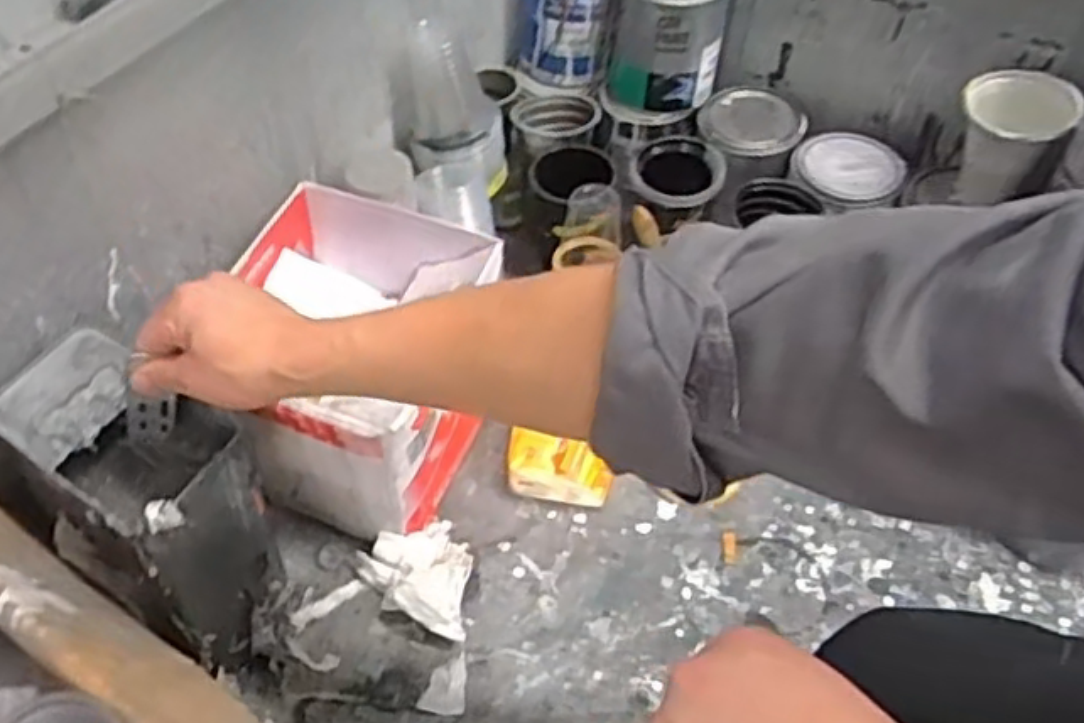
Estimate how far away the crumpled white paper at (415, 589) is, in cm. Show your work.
Endpoints: (442, 521), (442, 639)
Actual size ~ 10.2 cm
Size in pixels = 639 - 521 = 118 px
Focal length ~ 970 px
Depth = focal length * actual size / size in pixels = 970 * 10.2 / 118 = 83.8 cm
